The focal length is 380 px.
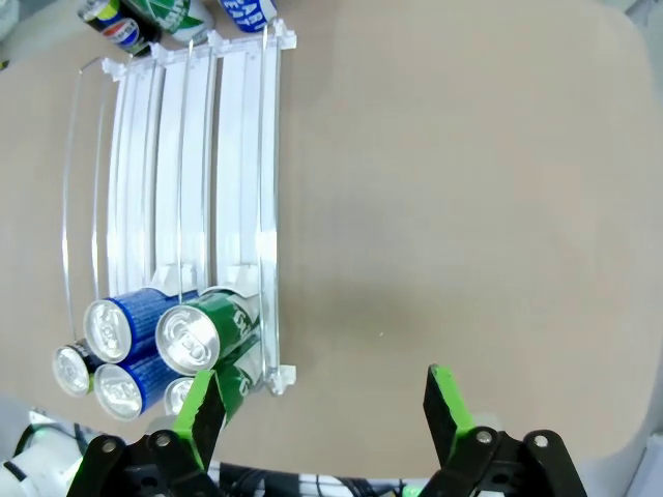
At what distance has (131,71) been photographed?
1.263 ft

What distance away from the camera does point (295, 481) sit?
54.5 centimetres

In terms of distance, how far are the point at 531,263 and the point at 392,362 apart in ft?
0.588

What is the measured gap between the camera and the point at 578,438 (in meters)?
0.357

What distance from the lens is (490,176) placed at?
35.5cm

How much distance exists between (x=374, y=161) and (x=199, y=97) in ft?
0.680

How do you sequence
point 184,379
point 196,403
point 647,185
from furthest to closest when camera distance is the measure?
point 647,185 > point 184,379 > point 196,403

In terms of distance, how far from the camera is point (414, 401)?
1.239ft

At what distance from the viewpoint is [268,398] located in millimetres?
397

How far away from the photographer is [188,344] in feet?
0.818

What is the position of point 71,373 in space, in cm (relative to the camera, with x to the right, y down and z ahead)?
(-24.7, 10.9, 28.7)

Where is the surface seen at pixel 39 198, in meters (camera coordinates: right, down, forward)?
(-0.419, -0.086, 0.422)

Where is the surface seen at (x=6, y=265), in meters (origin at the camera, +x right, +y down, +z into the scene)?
(-0.518, 0.012, 0.441)

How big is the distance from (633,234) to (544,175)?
0.457 feet

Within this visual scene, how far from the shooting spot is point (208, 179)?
0.382m

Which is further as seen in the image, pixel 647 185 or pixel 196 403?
pixel 647 185

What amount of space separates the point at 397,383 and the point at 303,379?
0.100 metres

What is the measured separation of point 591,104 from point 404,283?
11.92 inches

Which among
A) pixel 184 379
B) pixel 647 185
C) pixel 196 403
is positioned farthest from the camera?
pixel 647 185

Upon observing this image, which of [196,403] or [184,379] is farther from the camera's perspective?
[184,379]

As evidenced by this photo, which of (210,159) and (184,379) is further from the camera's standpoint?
(210,159)

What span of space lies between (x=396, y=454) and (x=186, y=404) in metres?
0.346

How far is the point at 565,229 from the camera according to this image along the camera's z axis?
0.348m
